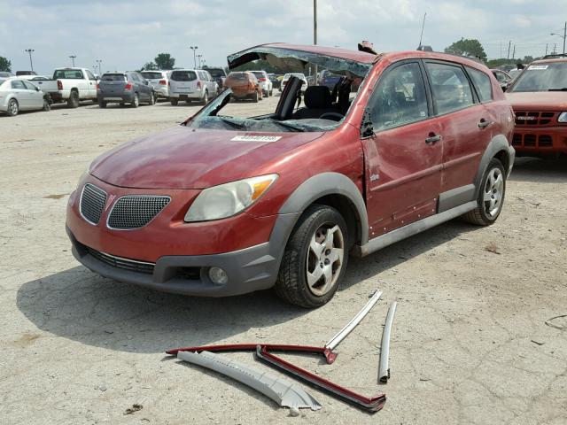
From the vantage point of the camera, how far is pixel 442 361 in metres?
3.29

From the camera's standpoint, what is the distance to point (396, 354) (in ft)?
11.1

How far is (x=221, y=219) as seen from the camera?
11.3ft

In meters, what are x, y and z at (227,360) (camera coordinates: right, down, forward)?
(-0.31, 0.81, 3.23)

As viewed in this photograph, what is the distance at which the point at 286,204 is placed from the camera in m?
3.61

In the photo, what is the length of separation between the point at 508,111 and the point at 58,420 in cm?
513

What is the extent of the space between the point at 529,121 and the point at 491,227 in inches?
137

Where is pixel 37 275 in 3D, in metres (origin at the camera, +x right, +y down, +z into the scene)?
(-1.93, 0.50, 4.67)

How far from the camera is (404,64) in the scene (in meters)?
4.83

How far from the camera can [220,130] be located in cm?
450

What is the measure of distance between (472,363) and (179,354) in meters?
1.63

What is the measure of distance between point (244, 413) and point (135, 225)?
135cm

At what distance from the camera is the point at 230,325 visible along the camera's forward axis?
3.77m

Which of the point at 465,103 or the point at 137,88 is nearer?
the point at 465,103

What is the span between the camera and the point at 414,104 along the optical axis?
15.8 ft

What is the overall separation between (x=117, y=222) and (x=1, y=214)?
3.62m

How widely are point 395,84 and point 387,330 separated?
6.70 feet

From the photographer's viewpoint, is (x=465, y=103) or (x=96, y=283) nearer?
(x=96, y=283)

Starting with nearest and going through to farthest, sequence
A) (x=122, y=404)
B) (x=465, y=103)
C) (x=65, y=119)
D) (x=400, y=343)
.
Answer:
(x=122, y=404) → (x=400, y=343) → (x=465, y=103) → (x=65, y=119)

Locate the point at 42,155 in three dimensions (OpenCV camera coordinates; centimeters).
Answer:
(-453, -108, 1119)

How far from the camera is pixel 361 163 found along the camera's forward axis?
13.7 ft

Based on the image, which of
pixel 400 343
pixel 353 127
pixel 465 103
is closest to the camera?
pixel 400 343

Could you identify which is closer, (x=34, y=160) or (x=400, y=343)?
(x=400, y=343)
